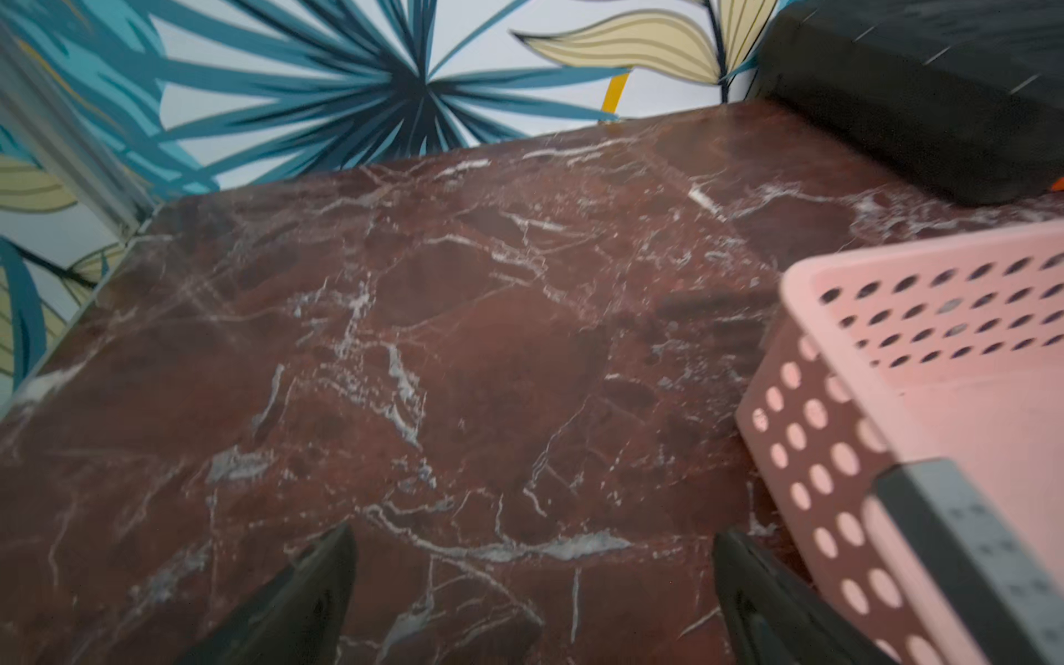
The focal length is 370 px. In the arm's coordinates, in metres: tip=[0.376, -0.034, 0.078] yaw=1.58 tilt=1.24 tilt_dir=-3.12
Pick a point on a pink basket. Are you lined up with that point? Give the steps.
Pink basket: pixel (914, 361)
Spot straight below the gripper: (538, 599)
Offset right in the image ≈ 0.175 m
Offset up in the image ≈ 0.079 m
Image right, in the arm's axes = (cos(yaw), sin(yaw)) = (cos(1.58), sin(1.58)) = (-0.009, 1.000)
Image up, in the arm's axes = (-sin(yaw), cos(yaw)) = (-1.000, -0.009)
Move = offset right × image right + offset up × image up = 0.175 × (-0.009, 1.000) + 0.079 × (-1.000, -0.009) = (-0.081, 0.174) m
Target = tip + move = (0.376, -0.034) + (-0.081, 0.174) = (0.295, 0.140) m
Length of the move = √((-0.081)² + 0.174²) = 0.192 m
Lined up (within 0.02 m)? 0.192 ≥ 0.02, so no
